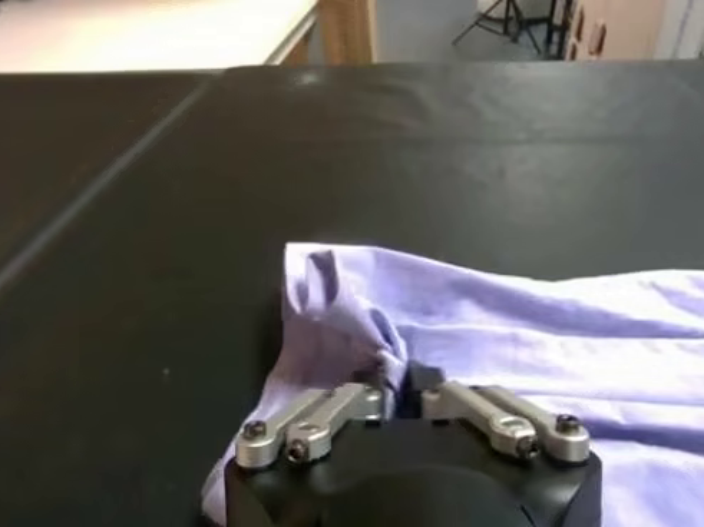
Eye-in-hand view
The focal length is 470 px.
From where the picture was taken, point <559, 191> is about 295 mm away.
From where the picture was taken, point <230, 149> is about 369 mm away.
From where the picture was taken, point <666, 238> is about 271 mm away.
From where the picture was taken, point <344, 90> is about 421 mm away.
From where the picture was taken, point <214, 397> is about 220 mm away.
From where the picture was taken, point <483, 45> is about 2507 mm away.
